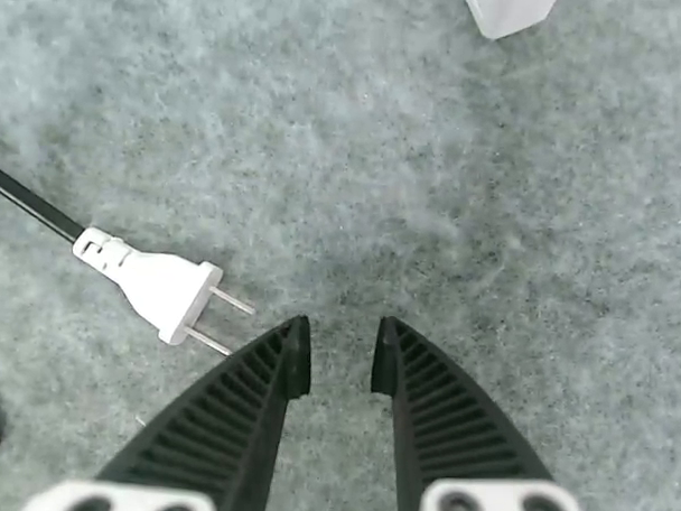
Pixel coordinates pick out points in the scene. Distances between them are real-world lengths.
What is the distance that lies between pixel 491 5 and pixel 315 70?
56 mm

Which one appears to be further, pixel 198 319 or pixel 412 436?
pixel 198 319

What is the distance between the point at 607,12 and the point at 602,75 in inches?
0.81

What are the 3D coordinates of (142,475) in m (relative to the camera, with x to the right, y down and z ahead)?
(-0.031, 0.034, 0.079)

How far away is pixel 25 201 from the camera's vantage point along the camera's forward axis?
14.4 centimetres

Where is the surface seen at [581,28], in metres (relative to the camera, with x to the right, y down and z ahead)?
(0.077, -0.072, 0.162)

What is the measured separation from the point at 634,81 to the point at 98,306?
0.179 meters

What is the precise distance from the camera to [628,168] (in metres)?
0.162

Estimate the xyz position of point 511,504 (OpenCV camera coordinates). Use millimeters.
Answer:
(25, 36, 75)

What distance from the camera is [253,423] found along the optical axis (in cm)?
9.4

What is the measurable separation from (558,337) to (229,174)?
0.112 m

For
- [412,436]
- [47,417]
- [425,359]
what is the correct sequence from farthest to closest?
[47,417] > [425,359] > [412,436]

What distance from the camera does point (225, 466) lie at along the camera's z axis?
0.275ft

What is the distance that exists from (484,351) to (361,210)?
0.187 ft

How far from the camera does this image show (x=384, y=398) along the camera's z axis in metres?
0.152

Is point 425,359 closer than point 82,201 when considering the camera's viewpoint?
Yes

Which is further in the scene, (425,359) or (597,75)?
(597,75)

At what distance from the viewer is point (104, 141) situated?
0.148m

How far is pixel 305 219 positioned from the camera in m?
0.152

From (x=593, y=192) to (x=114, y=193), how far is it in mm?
146

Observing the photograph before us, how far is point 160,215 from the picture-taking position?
0.149 metres

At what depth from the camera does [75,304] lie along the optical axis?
0.146 m

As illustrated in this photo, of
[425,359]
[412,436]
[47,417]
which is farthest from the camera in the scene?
[47,417]
